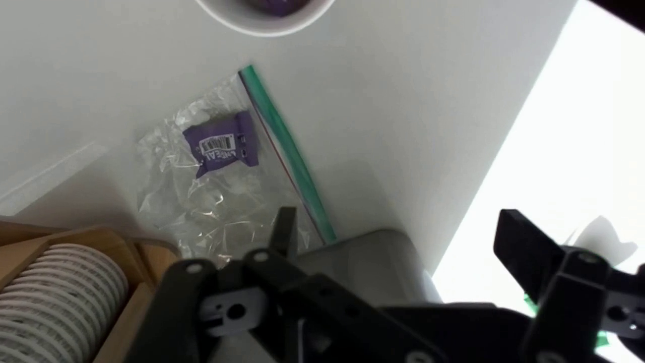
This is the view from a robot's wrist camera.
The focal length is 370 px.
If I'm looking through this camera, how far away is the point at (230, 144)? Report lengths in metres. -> ~0.324 m
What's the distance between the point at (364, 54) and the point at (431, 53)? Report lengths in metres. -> ~0.060 m
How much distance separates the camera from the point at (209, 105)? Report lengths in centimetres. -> ~32.9 cm
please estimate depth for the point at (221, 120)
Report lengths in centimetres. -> ~33.1 cm
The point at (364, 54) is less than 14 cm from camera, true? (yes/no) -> no
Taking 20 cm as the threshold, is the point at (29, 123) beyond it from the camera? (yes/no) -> yes
